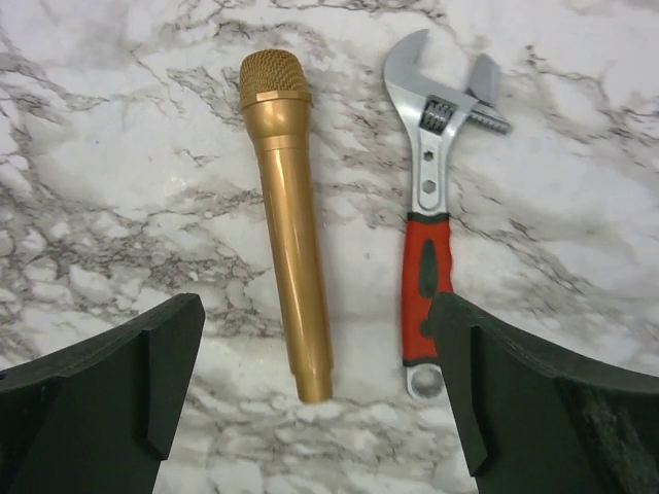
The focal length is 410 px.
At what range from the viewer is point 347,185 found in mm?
291

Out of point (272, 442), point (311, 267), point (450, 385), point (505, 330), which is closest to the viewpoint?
point (505, 330)

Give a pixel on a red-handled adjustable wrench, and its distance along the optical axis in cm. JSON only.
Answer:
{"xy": [429, 206], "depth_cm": 27.6}

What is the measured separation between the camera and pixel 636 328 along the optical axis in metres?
0.28

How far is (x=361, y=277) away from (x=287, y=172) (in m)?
0.09

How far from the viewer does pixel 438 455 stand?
29.6 centimetres

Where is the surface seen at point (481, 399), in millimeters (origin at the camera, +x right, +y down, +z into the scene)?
(37, 37, 100)

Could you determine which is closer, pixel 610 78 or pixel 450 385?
pixel 450 385

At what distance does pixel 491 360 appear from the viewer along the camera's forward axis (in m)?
0.09

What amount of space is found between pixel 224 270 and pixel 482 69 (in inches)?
9.01

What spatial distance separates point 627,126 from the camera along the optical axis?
0.27 meters

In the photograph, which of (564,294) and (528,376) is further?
(564,294)

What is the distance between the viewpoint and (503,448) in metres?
0.09

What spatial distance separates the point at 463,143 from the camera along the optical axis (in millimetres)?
283

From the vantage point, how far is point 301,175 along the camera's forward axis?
10.30 inches

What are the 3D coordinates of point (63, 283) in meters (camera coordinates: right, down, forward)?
(-0.210, 0.027, 0.312)

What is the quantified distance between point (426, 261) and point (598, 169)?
0.14m

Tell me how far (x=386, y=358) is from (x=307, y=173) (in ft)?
0.47

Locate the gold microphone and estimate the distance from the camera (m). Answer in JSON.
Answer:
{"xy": [318, 396], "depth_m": 0.276}
